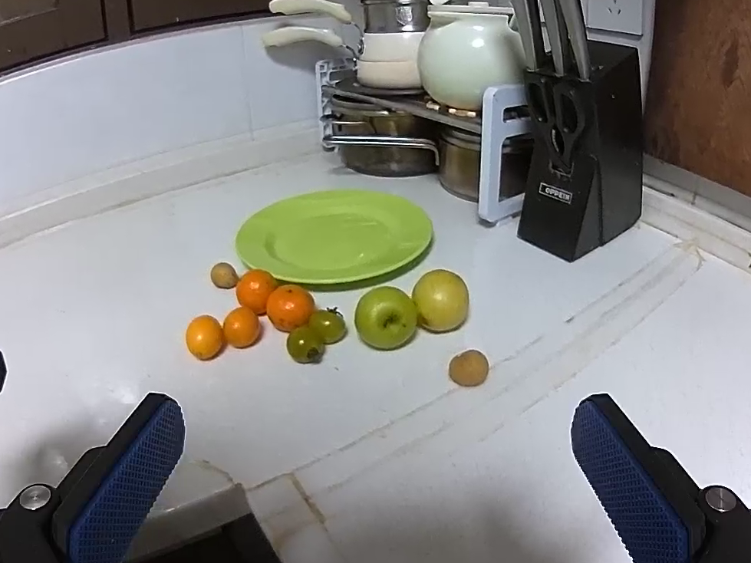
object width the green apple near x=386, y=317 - 4.9 centimetres
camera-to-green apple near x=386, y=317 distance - 36.2 centimetres
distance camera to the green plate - 54.5 centimetres
